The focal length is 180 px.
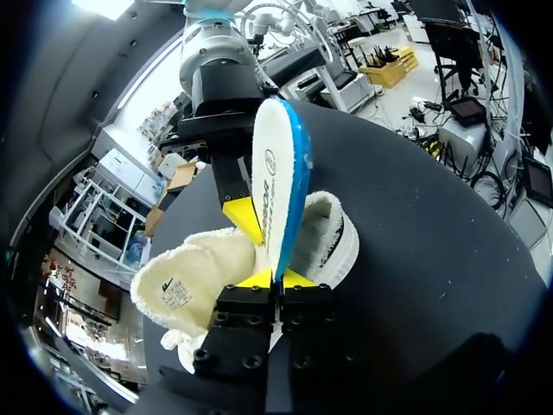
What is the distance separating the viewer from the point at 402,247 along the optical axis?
13.0cm

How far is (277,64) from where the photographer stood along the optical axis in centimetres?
111.3

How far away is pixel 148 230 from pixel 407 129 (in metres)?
2.403

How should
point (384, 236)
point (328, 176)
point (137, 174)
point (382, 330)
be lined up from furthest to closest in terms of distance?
point (137, 174)
point (328, 176)
point (384, 236)
point (382, 330)

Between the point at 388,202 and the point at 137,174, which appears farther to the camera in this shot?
the point at 137,174

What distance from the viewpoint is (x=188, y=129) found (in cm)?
12.5

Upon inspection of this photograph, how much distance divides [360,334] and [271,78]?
1.197 metres

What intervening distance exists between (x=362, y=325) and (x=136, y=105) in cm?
527.3

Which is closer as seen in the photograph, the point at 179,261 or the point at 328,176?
the point at 179,261

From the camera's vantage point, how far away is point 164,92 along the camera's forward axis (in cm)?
319.2

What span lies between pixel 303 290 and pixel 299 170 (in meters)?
0.062

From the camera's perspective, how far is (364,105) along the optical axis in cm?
147.4

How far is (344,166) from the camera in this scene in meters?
0.220

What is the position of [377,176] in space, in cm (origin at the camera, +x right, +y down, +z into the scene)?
(11.2, -3.0, 18.4)

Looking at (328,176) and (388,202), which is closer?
(388,202)

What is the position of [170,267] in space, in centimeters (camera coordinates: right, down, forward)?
(-7.8, 4.7, 11.0)

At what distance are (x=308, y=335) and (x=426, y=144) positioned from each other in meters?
1.337

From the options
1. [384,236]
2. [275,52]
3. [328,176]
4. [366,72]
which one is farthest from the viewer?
[275,52]

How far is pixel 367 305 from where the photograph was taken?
0.122m

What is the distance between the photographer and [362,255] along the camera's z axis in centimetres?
15.0

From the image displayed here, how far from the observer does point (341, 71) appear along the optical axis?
1.382m

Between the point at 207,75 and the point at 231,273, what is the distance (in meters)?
0.178

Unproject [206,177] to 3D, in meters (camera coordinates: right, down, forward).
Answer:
(-0.204, -0.072, 0.492)
